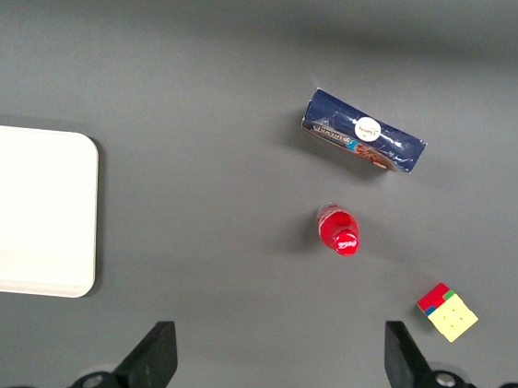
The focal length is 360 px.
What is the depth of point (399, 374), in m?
0.112
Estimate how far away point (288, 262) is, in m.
0.580
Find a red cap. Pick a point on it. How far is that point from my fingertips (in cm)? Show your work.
Where the fingertips would meet: pixel (277, 328), depth ≈ 15.5 cm
Red cap: pixel (345, 240), depth ≈ 39.2 cm
Ahead = object depth - fingertip depth = 39.2 - 15.5 = 23.7 cm
Right of the fingertips ≈ 6.0 cm
Down from the fingertips ≈ -1.6 cm
Straight-line distance = √(ahead² + right² + down²) = √(23.7² + 6.0² + (-1.6)²) = 24.5 cm
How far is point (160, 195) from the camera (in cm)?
56.6
